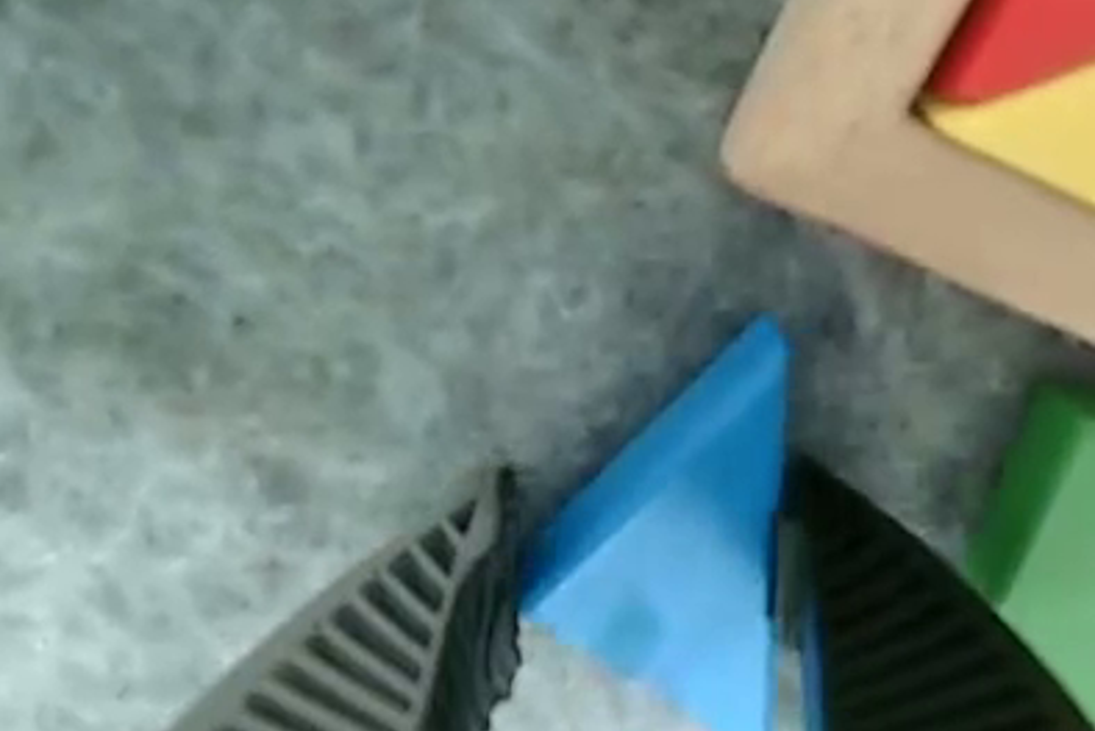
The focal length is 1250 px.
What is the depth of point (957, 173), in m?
0.095
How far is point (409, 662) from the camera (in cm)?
9.6
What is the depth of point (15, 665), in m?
0.121
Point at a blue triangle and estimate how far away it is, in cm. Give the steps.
Position in the image: (682, 537)
Endpoints: (544, 527), (774, 538)
Apparent size = √((774 − 544)² + (538 − 527)²) = 230 px
Real size ≈ 2.2 cm
Depth = focal length × real size / apparent size = 1250 × 2.2 / 230 = 12.0 cm
